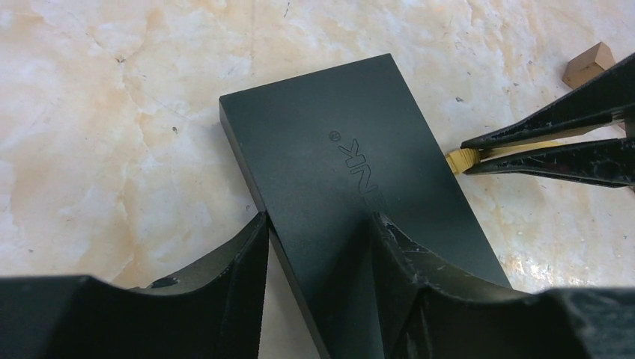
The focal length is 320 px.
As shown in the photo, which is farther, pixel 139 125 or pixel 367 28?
pixel 367 28

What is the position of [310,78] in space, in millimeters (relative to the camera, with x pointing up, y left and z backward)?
(52, 6, -167)

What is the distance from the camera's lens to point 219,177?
0.548 feet

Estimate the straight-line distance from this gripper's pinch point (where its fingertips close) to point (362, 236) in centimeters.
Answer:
2.0

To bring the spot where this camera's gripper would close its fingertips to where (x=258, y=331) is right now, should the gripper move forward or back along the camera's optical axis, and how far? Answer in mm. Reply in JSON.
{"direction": "back", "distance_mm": 41}

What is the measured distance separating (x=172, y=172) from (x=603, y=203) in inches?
11.41

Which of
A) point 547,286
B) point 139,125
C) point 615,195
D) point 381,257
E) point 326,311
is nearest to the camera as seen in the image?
point 381,257

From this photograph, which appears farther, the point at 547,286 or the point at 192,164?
the point at 547,286

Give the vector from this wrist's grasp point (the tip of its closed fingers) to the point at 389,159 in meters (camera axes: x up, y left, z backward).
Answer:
(0.029, -0.034, -0.016)

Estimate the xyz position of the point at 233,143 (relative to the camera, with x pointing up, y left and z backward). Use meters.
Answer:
(0.018, 0.044, -0.159)

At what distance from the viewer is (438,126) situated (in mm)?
213

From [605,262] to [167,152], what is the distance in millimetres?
287

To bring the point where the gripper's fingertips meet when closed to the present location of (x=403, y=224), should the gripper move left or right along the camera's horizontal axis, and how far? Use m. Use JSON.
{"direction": "right", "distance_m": 0.040}

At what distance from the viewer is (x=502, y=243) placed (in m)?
0.201

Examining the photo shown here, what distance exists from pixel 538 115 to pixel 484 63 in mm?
103

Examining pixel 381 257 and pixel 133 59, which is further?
pixel 133 59

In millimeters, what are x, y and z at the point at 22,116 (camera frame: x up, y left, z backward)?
(30, 142, -151)

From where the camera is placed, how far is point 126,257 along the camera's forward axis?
147 mm

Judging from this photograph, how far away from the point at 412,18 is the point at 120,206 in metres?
0.223

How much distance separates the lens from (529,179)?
0.221m

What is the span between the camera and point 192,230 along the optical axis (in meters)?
0.157

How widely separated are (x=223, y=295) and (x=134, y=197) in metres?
0.109

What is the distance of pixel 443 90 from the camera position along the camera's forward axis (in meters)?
0.223

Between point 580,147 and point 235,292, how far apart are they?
0.499 ft

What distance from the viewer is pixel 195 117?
0.566 ft

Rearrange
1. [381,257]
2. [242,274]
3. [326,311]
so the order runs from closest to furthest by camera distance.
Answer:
[242,274] → [381,257] → [326,311]

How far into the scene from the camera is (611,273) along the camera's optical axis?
0.218m
